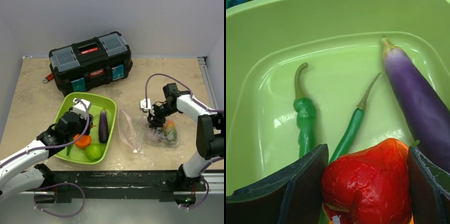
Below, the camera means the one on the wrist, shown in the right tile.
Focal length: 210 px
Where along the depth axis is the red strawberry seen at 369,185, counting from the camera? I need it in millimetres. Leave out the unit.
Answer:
107
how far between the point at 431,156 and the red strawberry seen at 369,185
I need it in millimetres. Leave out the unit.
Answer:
132
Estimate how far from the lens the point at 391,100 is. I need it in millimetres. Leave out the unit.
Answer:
263
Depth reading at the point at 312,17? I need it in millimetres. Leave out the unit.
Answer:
246
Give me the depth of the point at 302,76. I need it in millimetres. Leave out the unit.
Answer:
288
